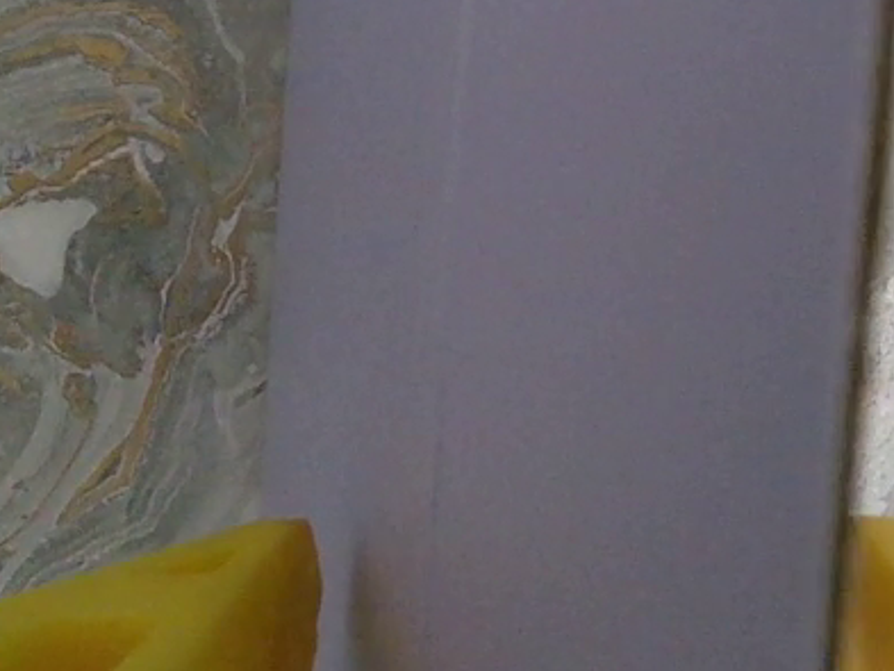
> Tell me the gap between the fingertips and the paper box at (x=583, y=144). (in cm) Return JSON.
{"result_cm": 5.0}
